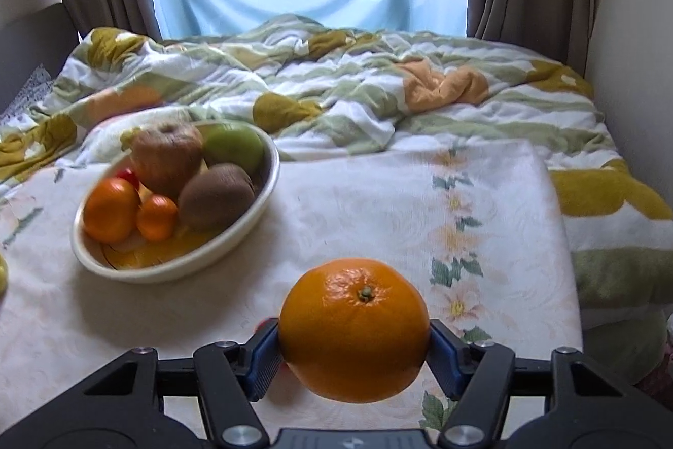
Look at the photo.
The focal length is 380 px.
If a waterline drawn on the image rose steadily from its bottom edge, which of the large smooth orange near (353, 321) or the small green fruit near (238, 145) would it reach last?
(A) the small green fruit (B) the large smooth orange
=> (A)
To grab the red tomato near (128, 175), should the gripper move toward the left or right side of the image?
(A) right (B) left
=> (B)
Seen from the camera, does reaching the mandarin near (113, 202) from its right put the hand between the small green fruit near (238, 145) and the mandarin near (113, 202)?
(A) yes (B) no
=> (A)
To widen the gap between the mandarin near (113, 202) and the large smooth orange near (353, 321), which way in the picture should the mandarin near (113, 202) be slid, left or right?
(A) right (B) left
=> (B)
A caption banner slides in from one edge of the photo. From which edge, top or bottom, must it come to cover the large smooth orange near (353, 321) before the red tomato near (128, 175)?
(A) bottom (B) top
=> (A)
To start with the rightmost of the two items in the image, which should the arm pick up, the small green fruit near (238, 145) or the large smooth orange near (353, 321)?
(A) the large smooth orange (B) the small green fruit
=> (A)
